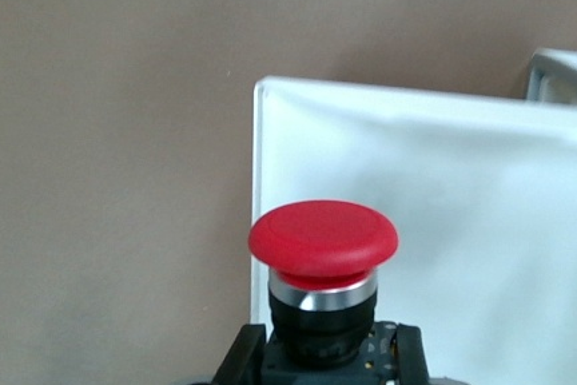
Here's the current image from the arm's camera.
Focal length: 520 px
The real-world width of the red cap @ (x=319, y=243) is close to 1.6 inches.
